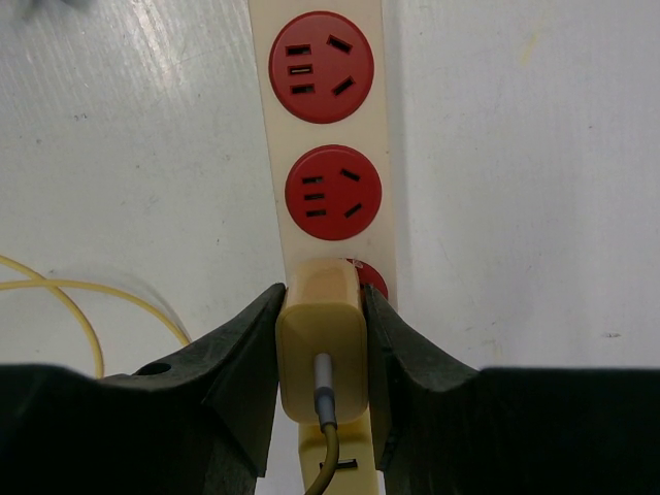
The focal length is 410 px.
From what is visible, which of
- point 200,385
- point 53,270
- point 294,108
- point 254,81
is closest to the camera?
point 200,385

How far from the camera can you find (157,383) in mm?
62

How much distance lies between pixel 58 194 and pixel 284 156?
0.108 meters

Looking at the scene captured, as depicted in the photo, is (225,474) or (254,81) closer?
(225,474)

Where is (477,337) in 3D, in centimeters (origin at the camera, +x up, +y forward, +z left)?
(-4.7, 20.7, -7.2)

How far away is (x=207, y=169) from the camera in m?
0.176

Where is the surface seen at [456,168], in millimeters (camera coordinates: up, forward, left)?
(34, 180, -53)

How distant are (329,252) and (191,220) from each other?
0.068 meters

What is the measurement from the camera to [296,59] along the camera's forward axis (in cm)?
13.7

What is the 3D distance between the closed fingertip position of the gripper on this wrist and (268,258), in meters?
0.050

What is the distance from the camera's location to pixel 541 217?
0.620 ft

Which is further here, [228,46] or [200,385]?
[228,46]

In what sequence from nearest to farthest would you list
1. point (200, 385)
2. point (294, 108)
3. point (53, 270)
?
point (200, 385)
point (294, 108)
point (53, 270)

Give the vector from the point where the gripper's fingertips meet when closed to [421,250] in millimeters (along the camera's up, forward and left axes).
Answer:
(16, 42, -45)

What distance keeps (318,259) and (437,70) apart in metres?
0.093

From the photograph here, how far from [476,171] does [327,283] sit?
93 mm

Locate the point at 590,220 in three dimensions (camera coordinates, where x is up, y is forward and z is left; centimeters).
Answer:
(1.2, 19.0, -12.0)

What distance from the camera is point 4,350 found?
200 millimetres

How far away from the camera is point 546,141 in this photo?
0.585 ft

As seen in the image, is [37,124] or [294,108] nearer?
[294,108]

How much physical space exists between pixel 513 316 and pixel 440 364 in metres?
0.145

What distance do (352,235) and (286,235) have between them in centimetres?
2.6

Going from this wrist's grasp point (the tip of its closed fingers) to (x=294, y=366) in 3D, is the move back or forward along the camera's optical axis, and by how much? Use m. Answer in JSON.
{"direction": "back", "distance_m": 0.025}

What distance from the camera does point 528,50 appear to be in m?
0.166

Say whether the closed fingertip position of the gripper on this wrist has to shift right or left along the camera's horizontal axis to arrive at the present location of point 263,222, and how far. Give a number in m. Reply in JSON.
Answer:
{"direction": "left", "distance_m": 0.029}

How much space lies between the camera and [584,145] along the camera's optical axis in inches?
7.07

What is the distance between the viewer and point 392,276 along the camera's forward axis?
0.164 m
